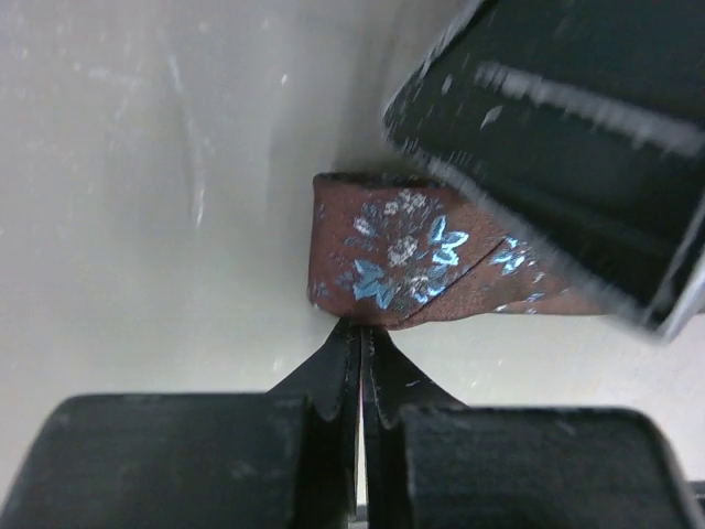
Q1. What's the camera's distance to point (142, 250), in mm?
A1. about 124 mm

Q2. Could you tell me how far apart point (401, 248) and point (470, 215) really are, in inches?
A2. about 0.7 in

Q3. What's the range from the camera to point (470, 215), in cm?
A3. about 10.3 cm

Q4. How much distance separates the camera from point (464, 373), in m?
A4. about 0.177 m

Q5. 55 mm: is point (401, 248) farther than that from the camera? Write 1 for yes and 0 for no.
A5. 1

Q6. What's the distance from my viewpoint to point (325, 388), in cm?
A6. about 8.2 cm

